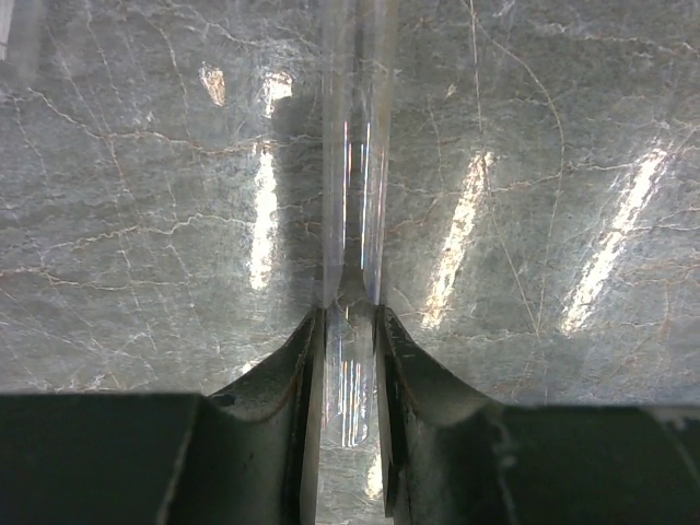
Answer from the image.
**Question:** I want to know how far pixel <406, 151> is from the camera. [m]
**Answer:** 0.126 m.

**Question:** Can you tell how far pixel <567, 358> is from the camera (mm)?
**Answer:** Somewhere near 165 mm.

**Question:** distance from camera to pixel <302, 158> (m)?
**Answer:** Estimated at 0.126 m.

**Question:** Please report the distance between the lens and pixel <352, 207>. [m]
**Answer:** 0.133 m, roughly.

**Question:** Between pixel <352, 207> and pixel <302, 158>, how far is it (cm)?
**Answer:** Straight line: 2.1 cm.

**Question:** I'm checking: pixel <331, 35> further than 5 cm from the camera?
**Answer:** yes

